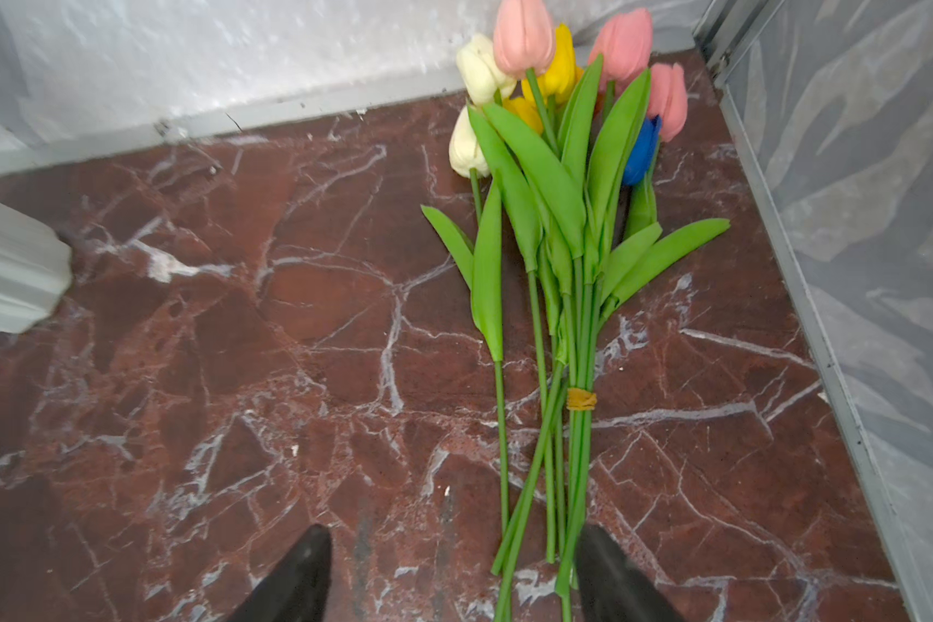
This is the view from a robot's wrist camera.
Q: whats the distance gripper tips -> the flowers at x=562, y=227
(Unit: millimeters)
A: 188 mm
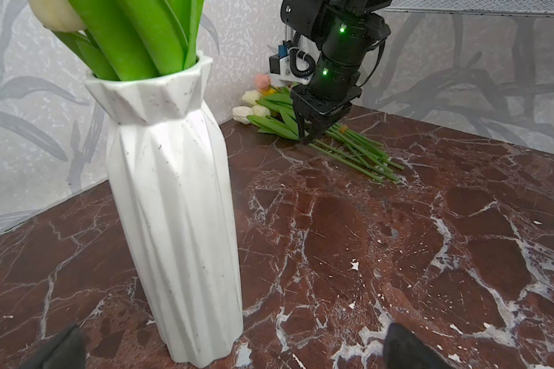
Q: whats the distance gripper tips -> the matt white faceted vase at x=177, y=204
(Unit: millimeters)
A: 93 mm
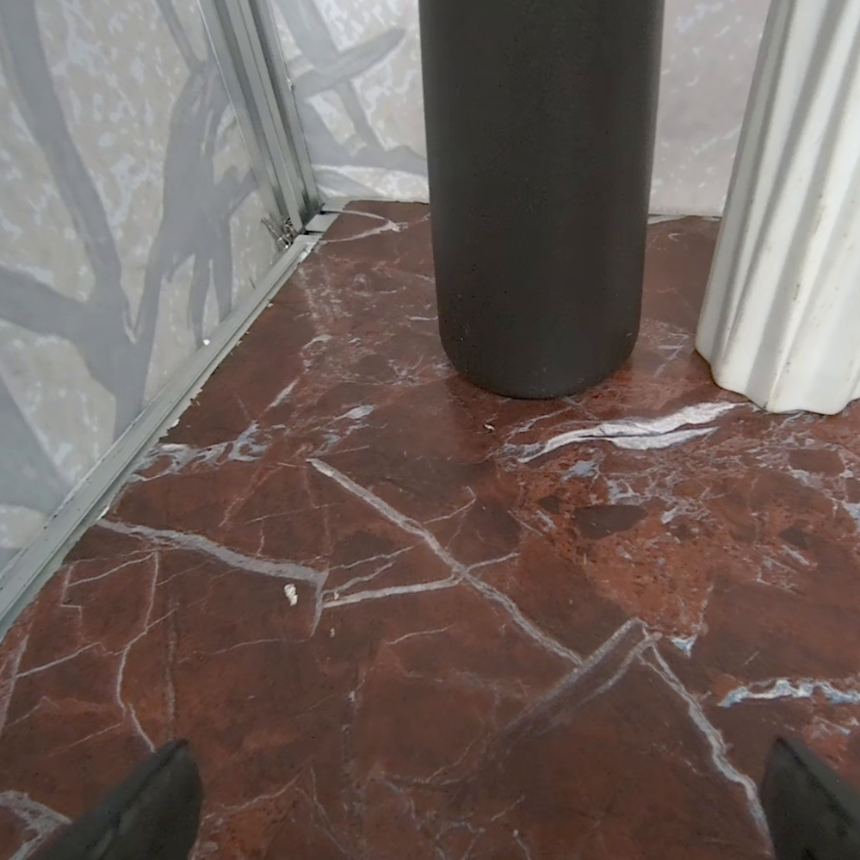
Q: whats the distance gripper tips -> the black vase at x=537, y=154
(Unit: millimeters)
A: 177 mm
